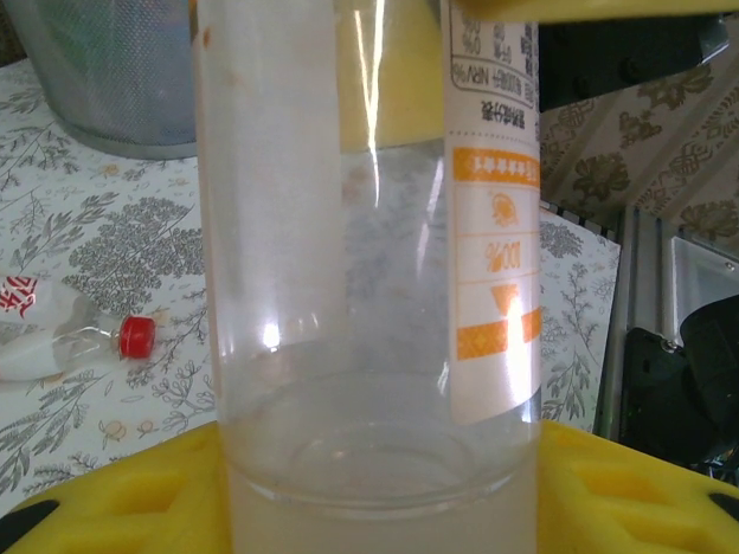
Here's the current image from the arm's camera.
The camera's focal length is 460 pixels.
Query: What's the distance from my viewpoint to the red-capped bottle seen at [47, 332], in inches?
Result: 12 inches
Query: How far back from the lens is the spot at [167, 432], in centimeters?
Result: 31 centimeters
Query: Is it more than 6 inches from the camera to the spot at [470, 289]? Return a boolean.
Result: False
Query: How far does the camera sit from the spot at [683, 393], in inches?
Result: 13 inches
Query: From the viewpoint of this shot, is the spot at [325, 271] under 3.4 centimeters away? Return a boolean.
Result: False
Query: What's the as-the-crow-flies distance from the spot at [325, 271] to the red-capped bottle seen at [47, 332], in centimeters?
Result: 30 centimeters
